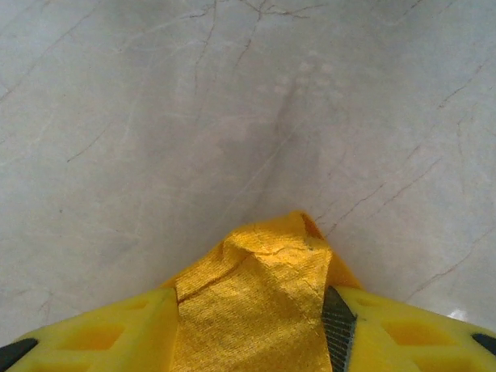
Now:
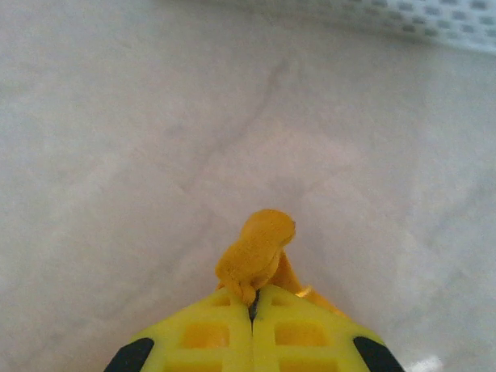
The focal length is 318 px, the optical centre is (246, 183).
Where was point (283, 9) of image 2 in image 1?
out of view
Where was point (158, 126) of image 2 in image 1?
[87, 244]
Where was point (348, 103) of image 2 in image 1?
[442, 146]
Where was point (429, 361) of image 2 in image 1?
out of view
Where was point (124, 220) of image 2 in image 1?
out of view
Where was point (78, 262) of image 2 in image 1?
out of view
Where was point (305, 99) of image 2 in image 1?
[357, 150]
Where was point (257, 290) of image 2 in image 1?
on the gripper
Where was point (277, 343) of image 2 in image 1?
on the gripper
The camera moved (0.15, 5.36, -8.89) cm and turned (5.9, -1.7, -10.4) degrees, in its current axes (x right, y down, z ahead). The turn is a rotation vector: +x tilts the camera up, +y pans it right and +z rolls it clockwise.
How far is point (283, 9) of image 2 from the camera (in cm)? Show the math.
In image 1: out of view, so can't triangulate
Estimated depth ~ 18.0 cm
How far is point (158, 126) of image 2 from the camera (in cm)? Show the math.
In image 1: (87, 244)
Lens distortion: small
Corrected for the turn = (87, 244) rotated by (-5.9, 1.7, 10.4) degrees = (84, 248)
Disparity in y = 248 - 126 = 122 px
Pixels from centre = 248 - 183 = 65 px
Depth = (focal length * move down - pixels from centre * move ahead) / disparity = (318 * 5.36 - 65 * (-8.89)) / 122 = (1704.48 - (-577.85)) / 122 = 2282.33 / 122 = 18.7 cm
